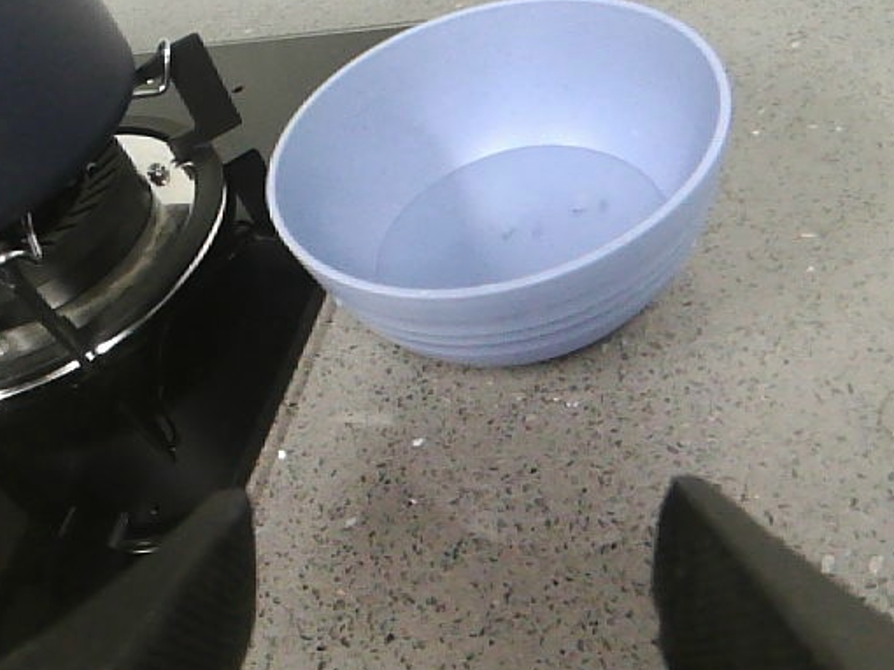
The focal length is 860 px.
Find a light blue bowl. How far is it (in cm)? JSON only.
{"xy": [496, 181], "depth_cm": 34.7}
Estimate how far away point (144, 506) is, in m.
0.297
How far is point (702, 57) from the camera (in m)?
0.273
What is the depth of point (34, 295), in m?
0.312
